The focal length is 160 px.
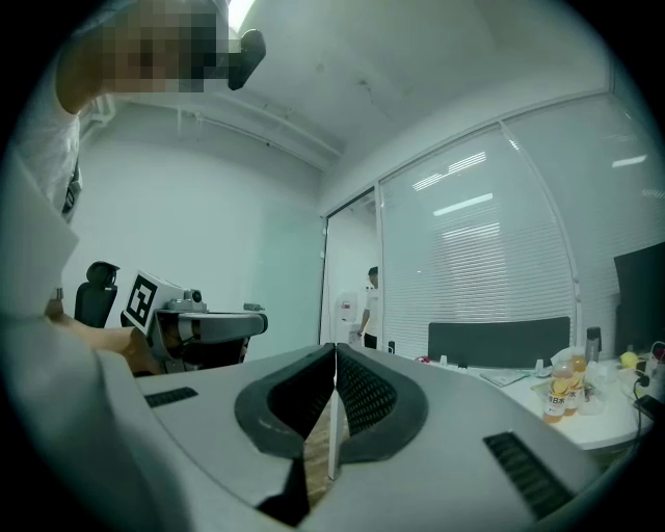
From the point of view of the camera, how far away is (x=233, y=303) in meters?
1.42

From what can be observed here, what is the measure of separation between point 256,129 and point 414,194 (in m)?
2.40

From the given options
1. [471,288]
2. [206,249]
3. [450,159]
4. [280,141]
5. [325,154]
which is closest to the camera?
[471,288]

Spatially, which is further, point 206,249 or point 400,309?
point 206,249

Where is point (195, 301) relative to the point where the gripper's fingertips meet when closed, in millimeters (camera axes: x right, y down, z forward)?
(-190, -2, 70)

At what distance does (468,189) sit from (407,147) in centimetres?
81.3

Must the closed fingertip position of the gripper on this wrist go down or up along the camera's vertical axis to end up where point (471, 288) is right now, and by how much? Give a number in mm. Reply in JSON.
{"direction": "down", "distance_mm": 80}

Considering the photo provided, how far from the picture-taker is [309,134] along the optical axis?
195.7 centimetres

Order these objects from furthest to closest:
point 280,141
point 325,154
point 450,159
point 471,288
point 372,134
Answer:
1. point 325,154
2. point 280,141
3. point 372,134
4. point 450,159
5. point 471,288

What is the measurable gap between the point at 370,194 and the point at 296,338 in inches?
72.76

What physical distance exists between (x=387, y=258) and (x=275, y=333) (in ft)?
4.55

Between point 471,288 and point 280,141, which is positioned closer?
point 471,288

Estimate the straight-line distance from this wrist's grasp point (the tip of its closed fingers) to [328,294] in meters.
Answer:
2.22

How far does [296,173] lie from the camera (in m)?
2.17

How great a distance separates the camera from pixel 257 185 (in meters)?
1.77

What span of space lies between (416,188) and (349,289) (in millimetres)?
1542

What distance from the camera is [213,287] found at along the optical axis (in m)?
1.34

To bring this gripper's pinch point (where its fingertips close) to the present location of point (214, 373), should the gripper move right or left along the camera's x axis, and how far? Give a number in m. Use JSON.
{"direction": "left", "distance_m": 0.047}

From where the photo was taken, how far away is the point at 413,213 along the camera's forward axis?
1154 mm

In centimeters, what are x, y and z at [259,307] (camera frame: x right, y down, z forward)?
(-80.3, 44.1, 154.9)

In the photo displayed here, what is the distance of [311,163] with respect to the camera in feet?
7.60

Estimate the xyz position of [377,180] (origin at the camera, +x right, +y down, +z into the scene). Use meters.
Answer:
(0.452, -0.898, 1.499)

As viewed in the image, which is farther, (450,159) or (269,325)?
(269,325)

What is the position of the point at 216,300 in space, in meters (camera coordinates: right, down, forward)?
(-1.180, 0.352, 1.335)

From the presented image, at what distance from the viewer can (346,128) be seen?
75.70 inches

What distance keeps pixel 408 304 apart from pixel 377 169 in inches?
55.73

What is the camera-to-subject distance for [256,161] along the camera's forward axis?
1.82 m
